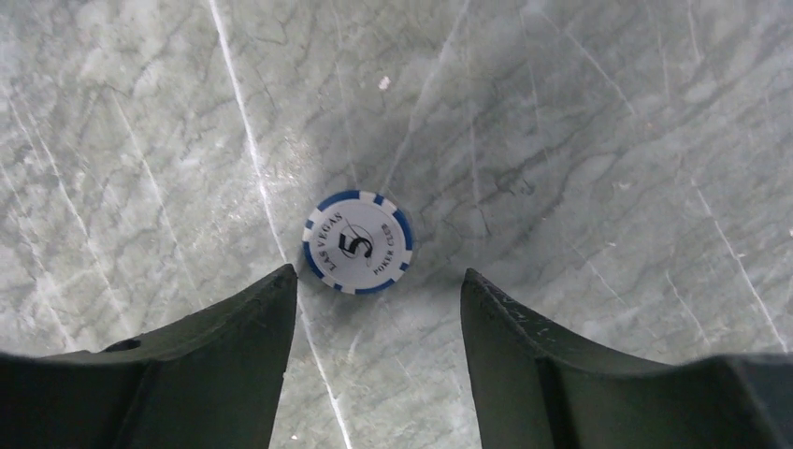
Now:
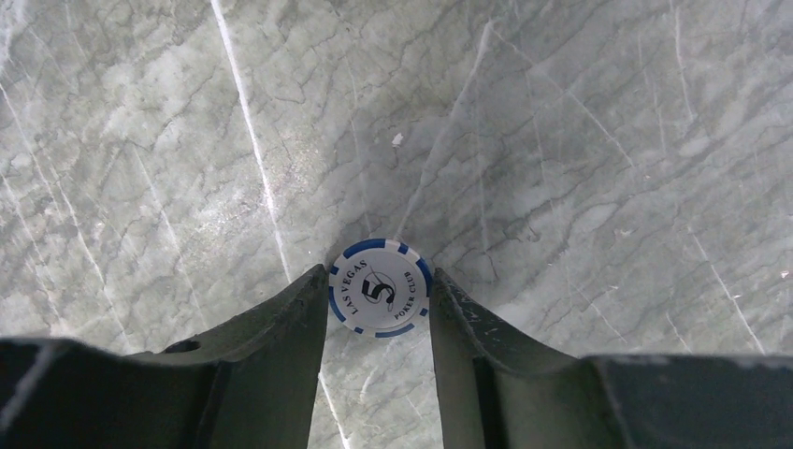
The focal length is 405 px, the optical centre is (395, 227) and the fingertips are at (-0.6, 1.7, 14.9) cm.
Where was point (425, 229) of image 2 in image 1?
[413, 180]
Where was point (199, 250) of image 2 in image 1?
[182, 202]
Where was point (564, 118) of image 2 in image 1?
[560, 60]
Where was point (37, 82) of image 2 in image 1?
[10, 21]
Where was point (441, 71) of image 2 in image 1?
[430, 9]
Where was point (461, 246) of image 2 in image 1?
[451, 199]
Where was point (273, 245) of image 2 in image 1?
[257, 197]
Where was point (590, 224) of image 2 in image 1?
[587, 176]
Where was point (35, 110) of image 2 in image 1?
[9, 52]
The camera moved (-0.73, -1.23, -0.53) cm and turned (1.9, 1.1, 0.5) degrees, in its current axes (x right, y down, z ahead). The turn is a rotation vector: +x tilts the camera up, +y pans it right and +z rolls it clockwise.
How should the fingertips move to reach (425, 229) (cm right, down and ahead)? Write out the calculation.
Same point in image 1: (413, 180)
Lens distortion: small
With the camera's turn undone = (413, 180) rotated by (-1.9, -1.1, -0.5) degrees = (405, 193)
Disparity in y = 193 - 229 = -36 px
Pixels from centre = 193 - 227 = -34 px
Depth = (focal length · move down - pixels from centre · move ahead) / disparity = (405 · (-1.23) - (-34) · (-0.53)) / (-36) = (-498.15 - 18.02) / (-36) = -516.17 / (-36) = 14.3 cm
Right of the camera = (x - centre x) · depth / focal length = (425 - 395) · 14.3 / 405 = 1.1 cm
Down from the camera = (y - centre y) · depth / focal length = (229 - 227) · 14.3 / 405 = 0.1 cm
Offset = (right, down, depth) - fingertips = (1.1, 0.1, 14.3) - (-0.6, 1.7, 14.9) = (1.7, -1.6, -0.6) cm
Between the fingers? maybe
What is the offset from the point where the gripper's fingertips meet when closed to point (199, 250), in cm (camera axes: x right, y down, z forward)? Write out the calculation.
Same point in image 1: (182, 202)
Lens distortion: small
With the camera's turn undone = (182, 202) rotated by (-1.9, -1.1, -0.5) degrees = (172, 217)
Disparity in y = 217 - 250 = -33 px
Pixels from centre = 217 - 227 = -10 px
Depth = (focal length · move down - pixels from centre · move ahead) / disparity = (405 · (-1.23) - (-10) · (-0.53)) / (-33) = (-498.15 - 5.3) / (-33) = -503.45 / (-33) = 15.3 cm
Right of the camera = (x - centre x) · depth / focal length = (199 - 395) · 15.3 / 405 = -7.4 cm
Down from the camera = (y - centre y) · depth / focal length = (250 - 227) · 15.3 / 405 = 0.9 cm
Offset = (right, down, depth) - fingertips = (-7.4, 0.9, 15.3) - (-0.6, 1.7, 14.9) = (-6.8, -0.8, 0.4) cm
Between the fingers? no
